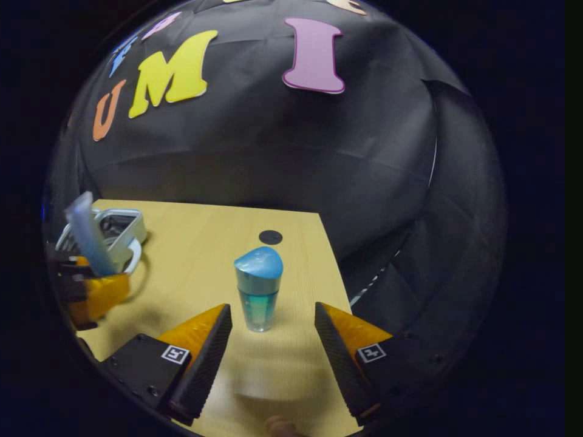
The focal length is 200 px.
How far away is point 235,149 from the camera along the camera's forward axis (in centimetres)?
39.8

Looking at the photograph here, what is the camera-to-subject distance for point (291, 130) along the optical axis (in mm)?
381

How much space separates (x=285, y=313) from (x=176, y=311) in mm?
181

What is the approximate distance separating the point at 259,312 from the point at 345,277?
25.07 inches

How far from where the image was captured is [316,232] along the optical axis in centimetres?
44.3

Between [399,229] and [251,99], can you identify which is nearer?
[251,99]

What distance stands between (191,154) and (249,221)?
0.904 feet

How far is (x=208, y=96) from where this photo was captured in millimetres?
302

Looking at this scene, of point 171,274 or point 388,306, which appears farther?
point 388,306

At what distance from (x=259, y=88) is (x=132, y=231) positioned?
479 millimetres

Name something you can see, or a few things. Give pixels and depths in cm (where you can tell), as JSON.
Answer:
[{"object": "counter", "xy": [200, 255], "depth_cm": 32.3}, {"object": "bottle", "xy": [257, 291]}]

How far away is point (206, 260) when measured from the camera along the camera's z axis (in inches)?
12.39

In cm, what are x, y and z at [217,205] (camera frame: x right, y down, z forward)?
(-22.5, -4.1, 49.6)

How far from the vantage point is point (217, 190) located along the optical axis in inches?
18.38

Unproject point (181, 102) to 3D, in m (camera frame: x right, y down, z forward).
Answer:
(-0.303, -0.357, 0.301)

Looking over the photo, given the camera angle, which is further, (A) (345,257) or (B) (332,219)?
(A) (345,257)

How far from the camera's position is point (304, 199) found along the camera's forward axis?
49.8 centimetres

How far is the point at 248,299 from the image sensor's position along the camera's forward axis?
141 mm
